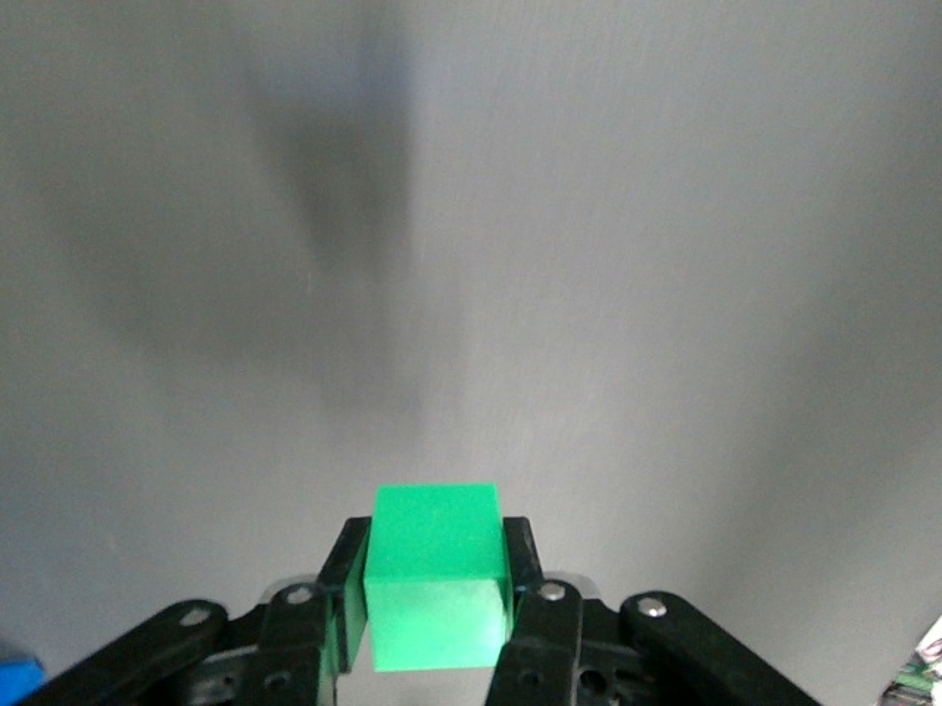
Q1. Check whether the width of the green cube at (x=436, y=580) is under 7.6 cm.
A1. yes

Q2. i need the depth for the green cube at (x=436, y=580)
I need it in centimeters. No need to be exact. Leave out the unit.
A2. 13

